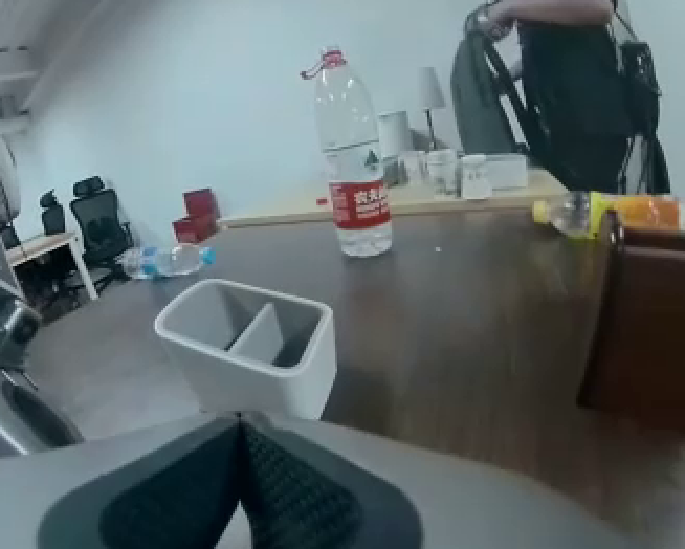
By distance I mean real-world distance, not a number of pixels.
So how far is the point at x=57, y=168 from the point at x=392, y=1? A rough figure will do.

Straight-line distance, the point at x=57, y=168 to the point at x=392, y=1: 3.7 m.

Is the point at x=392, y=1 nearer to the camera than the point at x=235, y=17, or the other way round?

Of the point at x=235, y=17 and the point at x=392, y=1, the lower depth value goes to the point at x=392, y=1.

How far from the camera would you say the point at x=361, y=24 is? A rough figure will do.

In camera coordinates, the point at x=361, y=24 has a depth of 1.3 m.

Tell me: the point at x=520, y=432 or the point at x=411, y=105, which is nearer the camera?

Looking at the point at x=520, y=432 and the point at x=411, y=105, what sits nearer the lens is the point at x=520, y=432.

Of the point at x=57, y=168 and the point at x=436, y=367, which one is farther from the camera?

Given the point at x=436, y=367 and the point at x=57, y=168, the farther one from the lens is the point at x=57, y=168.

